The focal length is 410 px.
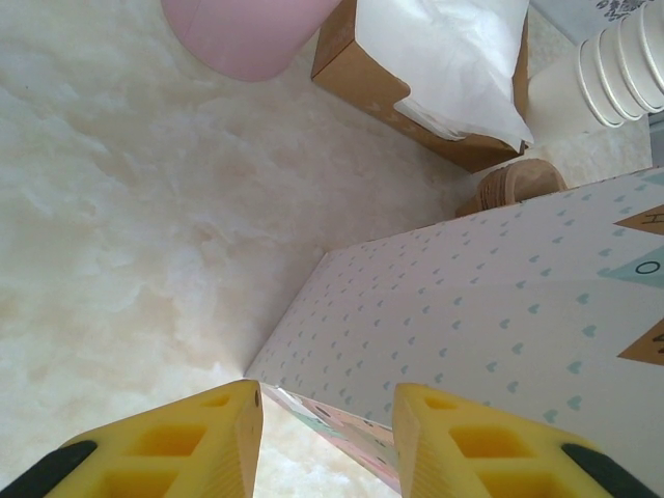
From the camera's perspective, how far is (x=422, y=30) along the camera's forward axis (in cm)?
35.0

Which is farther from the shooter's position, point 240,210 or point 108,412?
point 240,210

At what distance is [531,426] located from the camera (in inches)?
2.72

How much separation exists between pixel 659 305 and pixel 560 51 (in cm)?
63.9

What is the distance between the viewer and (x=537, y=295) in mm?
133

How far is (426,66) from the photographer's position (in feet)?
1.14

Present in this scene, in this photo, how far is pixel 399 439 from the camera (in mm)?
87

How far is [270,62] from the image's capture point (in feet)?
0.95

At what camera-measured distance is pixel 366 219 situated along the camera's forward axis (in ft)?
1.12

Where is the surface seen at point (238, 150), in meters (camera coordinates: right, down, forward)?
(-0.062, -0.072, 0.290)

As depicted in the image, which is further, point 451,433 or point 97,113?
point 97,113

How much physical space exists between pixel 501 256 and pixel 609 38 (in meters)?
0.31

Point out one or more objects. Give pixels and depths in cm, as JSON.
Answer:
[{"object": "bag", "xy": [489, 311], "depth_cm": 14.4}]

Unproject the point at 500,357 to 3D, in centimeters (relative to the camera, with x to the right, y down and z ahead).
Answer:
(5.5, 3.3, 12.6)

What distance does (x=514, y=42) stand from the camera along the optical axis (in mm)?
415

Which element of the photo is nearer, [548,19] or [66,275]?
[66,275]

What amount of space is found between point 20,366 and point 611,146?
77.7 cm

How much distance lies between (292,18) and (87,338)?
220 millimetres
